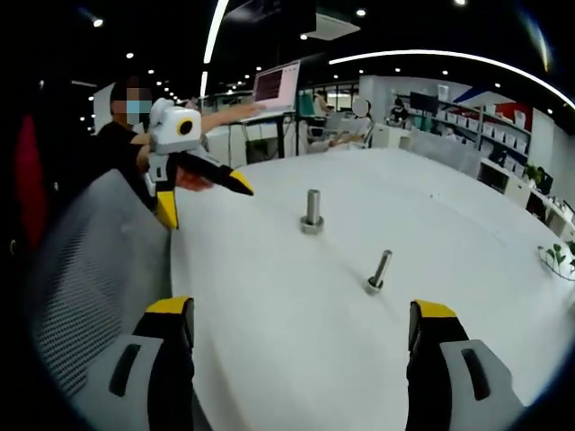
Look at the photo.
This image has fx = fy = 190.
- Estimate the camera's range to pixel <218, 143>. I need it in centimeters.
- 174.5 centimeters
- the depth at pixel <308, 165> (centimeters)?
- 60.7 centimeters
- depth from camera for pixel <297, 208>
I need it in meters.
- 0.366 meters
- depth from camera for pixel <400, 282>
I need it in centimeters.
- 20.5 centimeters
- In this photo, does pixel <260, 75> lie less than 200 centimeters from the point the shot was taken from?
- yes
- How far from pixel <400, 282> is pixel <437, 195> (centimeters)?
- 38.7 centimeters
